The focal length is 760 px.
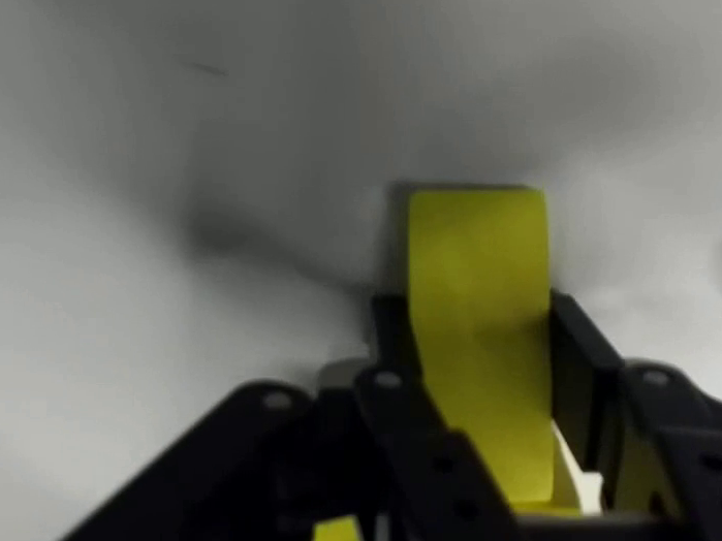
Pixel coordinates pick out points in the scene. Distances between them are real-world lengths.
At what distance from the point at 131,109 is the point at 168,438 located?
8.3cm

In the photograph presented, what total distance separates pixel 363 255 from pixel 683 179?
7.1 cm

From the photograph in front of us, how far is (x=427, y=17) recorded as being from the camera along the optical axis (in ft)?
0.507

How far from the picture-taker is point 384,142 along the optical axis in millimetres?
163

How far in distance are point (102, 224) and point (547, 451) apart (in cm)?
11.0

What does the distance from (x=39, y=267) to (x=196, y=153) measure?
1.91 inches

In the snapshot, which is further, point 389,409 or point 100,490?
point 100,490

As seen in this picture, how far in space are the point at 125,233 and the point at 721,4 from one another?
5.34 inches

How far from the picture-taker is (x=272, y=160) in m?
0.166

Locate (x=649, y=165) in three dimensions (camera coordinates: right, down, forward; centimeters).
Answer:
(6.1, -2.2, 16.4)

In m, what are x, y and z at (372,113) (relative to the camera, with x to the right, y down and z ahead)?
(0.002, -0.034, 0.161)

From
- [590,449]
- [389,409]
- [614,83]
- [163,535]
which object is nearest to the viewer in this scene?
[163,535]

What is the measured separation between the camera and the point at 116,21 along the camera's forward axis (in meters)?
0.157

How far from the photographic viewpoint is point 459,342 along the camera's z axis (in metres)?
0.157

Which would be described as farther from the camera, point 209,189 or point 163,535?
point 209,189

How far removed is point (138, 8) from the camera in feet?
0.513

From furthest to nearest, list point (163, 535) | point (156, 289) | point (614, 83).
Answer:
point (156, 289), point (614, 83), point (163, 535)

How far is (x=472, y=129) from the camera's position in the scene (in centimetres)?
16.2

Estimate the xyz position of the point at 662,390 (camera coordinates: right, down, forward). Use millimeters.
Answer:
(49, 20, 125)

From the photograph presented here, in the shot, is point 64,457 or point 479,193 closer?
point 479,193

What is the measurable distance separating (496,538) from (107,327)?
126mm

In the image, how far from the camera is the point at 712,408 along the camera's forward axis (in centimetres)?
12.6

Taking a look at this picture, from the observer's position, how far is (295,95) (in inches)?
6.33
